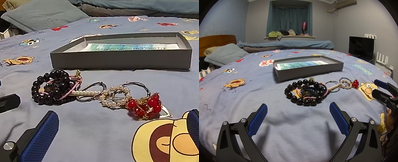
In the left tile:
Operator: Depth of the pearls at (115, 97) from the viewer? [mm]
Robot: approximately 205 millimetres
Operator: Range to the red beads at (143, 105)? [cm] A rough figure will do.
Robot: approximately 17 centimetres
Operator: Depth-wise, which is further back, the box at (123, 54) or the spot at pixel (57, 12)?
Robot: the spot at pixel (57, 12)
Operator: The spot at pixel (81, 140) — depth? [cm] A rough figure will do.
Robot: approximately 16 centimetres
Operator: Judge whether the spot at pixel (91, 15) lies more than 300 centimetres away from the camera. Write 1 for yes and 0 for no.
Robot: 0
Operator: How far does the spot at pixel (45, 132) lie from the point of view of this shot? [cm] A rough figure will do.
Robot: approximately 9 centimetres
